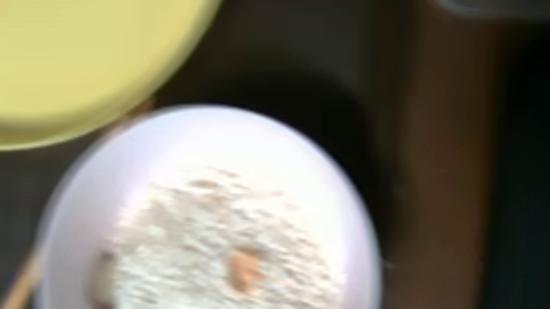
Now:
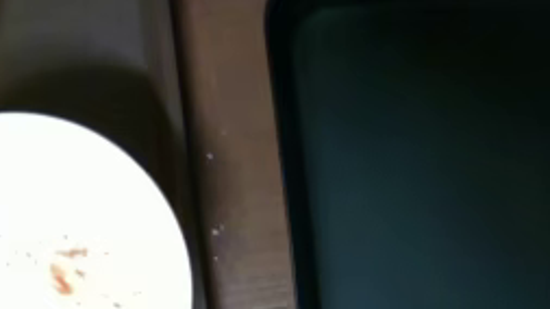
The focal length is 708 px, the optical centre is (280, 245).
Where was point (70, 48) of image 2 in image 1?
[293, 59]
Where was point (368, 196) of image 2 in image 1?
[548, 266]
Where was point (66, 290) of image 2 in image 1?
[237, 286]
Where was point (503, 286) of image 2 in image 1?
out of view
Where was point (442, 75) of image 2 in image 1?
out of view
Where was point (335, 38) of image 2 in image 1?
out of view
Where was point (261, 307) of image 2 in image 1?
out of view
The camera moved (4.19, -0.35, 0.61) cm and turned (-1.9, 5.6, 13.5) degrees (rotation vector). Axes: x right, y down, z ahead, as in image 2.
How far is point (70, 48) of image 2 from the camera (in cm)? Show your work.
In image 1: (293, 59)
Lens distortion: small
Without the rotation = (293, 59) rotated by (1.9, -5.6, -13.5) degrees = (177, 43)
Parallax in x = 177 - 70 = 107 px
Pixels from centre = 177 - 280 = -103 px
Depth = (focal length × move right - pixels from centre × move ahead) / parallax = (708 × 4.19 - (-103) × 0.61) / 107 = (2966.52 - (-62.83)) / 107 = 3029.35 / 107 = 28.3 cm
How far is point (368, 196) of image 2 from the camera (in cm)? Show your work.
In image 1: (548, 266)
Lens distortion: small
Without the rotation = (548, 266) rotated by (1.9, -5.6, -13.5) degrees = (467, 189)
Parallax in x = 467 - 368 = 99 px
Pixels from centre = 467 - 280 = 187 px
Depth = (focal length × move right - pixels from centre × move ahead) / parallax = (708 × 4.19 - 187 × 0.61) / 99 = (2966.52 - 114.07) / 99 = 2852.45 / 99 = 28.8 cm
